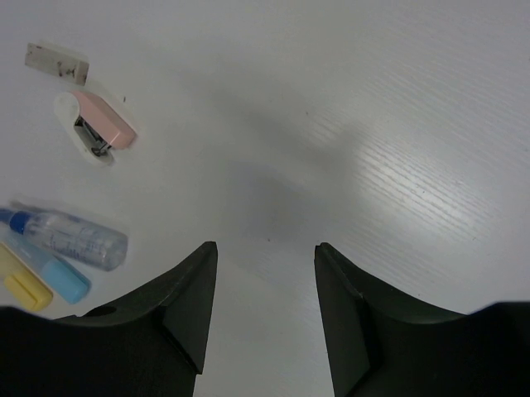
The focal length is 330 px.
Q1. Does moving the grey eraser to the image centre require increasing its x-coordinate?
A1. yes

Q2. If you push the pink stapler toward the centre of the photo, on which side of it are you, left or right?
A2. left

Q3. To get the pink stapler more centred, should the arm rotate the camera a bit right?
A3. no

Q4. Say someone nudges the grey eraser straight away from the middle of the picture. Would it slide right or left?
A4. left

